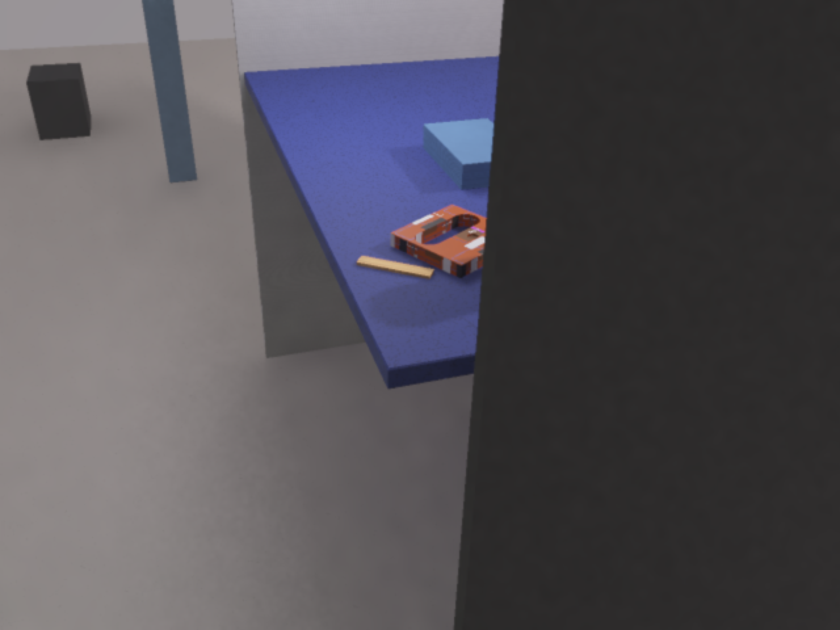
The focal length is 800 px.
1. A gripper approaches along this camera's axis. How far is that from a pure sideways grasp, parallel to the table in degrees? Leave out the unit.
33
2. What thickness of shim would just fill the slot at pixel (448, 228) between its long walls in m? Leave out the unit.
0.041
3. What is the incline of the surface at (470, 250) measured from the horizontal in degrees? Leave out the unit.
1
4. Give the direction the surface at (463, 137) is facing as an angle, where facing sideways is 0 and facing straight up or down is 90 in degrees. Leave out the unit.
90
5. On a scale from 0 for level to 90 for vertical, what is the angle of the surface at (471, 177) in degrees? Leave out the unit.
90
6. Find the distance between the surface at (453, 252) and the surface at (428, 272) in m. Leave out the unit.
0.046
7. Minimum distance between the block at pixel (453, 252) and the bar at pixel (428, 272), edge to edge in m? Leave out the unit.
0.014
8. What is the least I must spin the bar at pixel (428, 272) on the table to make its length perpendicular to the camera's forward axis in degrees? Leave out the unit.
19
